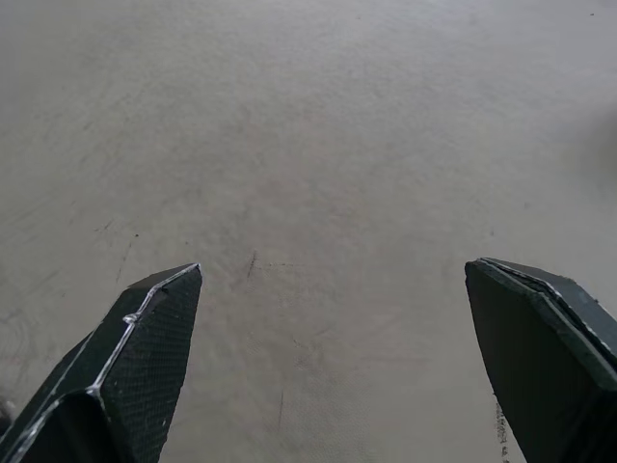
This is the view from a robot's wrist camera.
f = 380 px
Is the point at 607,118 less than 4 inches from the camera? no
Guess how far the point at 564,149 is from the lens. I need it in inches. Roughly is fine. approx. 7 inches
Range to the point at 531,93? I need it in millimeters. approx. 193 millimeters
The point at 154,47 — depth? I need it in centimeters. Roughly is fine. approx. 22 centimeters
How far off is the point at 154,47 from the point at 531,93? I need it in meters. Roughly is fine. approx. 0.21 meters
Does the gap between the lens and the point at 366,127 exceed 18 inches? no
